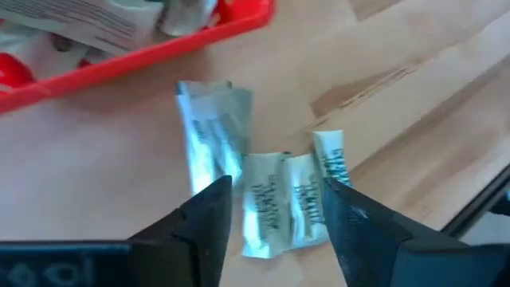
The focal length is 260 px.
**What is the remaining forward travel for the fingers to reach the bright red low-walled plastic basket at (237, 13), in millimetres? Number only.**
22

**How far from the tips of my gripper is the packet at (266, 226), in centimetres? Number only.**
5.0

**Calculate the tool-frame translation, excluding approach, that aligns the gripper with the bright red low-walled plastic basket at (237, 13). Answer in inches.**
0.7 left, 2.8 up

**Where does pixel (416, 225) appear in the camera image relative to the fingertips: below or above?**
below

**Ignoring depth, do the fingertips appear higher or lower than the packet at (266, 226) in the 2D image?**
higher

